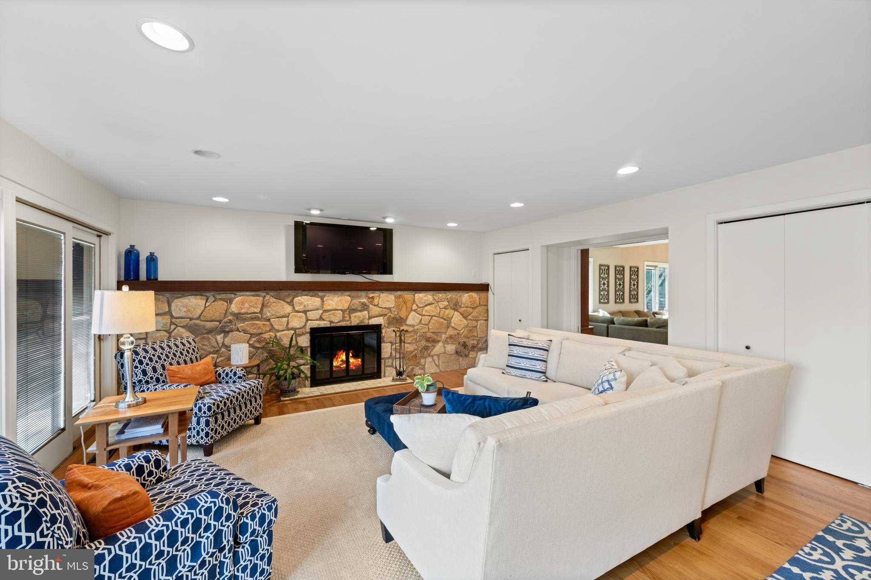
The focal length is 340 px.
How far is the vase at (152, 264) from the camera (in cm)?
393.2
